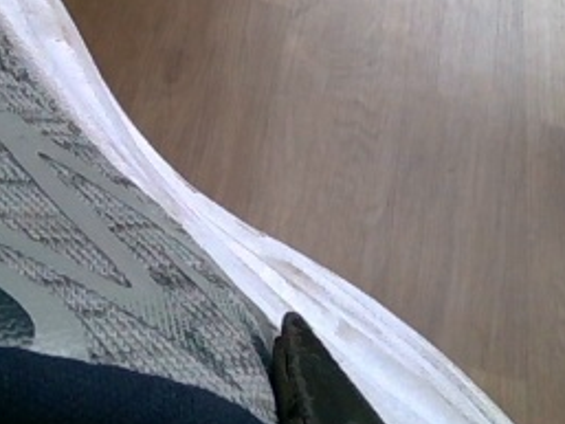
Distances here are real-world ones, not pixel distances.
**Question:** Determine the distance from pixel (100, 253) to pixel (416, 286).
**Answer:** 63.8 cm

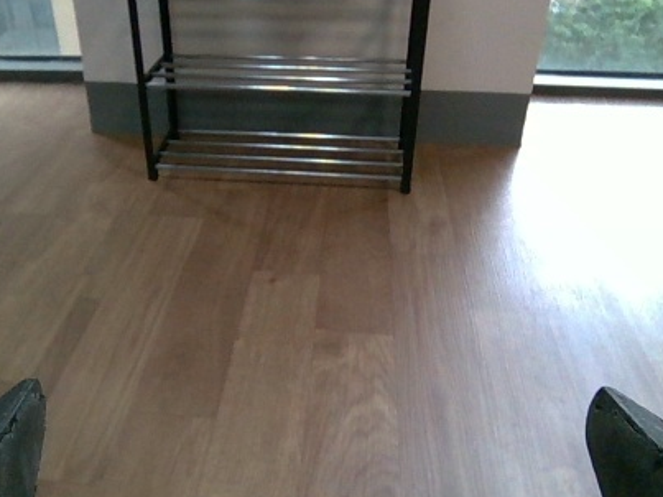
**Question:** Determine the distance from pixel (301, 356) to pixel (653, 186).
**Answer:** 87.8 cm

